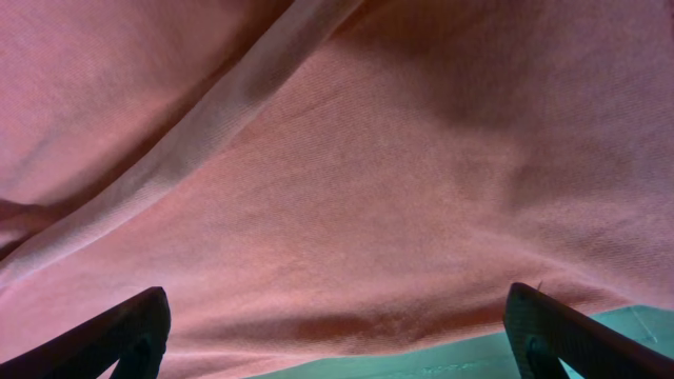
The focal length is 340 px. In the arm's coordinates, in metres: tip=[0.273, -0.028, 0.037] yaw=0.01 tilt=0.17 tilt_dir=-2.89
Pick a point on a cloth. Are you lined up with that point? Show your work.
Cloth: pixel (329, 163)
Where the gripper would land: (355, 218)
Offset right in the picture ≈ -0.010 m
Offset up in the picture ≈ 0.024 m
Picture right, in the arm's axes = (cos(yaw), sin(yaw)) = (cos(0.01), sin(0.01)) = (1.000, 0.010)
Picture up, in the arm's axes = (-sin(yaw), cos(yaw)) = (-0.010, 1.000)
Move = offset right × picture right + offset up × picture up = -0.010 × (1.000, 0.010) + 0.024 × (-0.010, 1.000) = (-0.010, 0.024) m
Goal = tip + move = (0.273, -0.028) + (-0.010, 0.024) = (0.263, -0.004) m
Distance to move = √((-0.010)² + 0.024²) = 0.026 m
Lined up (within 0.02 m)? 0.026 ≥ 0.02, so no
